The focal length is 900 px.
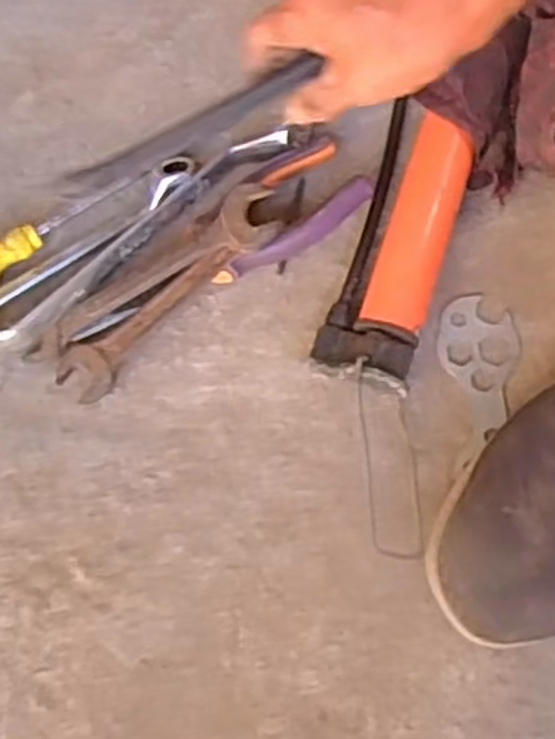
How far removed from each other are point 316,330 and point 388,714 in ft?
0.647

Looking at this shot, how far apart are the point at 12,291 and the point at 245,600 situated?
8.12 inches

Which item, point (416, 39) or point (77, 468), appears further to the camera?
point (77, 468)

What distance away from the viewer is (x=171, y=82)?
21.48 inches

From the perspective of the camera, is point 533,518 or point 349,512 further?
point 349,512

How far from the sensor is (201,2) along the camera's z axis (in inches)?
21.89

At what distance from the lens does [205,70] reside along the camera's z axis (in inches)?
21.42

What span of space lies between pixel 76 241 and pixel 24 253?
1.14 inches

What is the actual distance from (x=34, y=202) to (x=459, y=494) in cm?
28.9

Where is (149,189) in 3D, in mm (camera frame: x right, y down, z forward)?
(-74, -104, 515)

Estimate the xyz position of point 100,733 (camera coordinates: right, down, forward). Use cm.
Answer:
(-8.5, 17.4, 45.5)

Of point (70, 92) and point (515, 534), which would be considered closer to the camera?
point (515, 534)

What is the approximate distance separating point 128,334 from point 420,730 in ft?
0.815

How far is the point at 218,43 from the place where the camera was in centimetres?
54.7

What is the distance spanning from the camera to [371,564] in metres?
0.471

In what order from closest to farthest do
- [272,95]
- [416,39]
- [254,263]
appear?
[416,39] < [272,95] < [254,263]

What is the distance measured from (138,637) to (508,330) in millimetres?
251

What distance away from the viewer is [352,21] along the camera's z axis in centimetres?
40.3

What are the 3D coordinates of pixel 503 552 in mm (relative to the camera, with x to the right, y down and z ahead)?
(106, 85, 428)

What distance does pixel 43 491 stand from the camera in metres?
0.485

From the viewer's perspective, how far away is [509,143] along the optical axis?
50.3 centimetres

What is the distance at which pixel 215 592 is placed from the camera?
47.0 centimetres

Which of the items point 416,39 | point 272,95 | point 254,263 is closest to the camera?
point 416,39
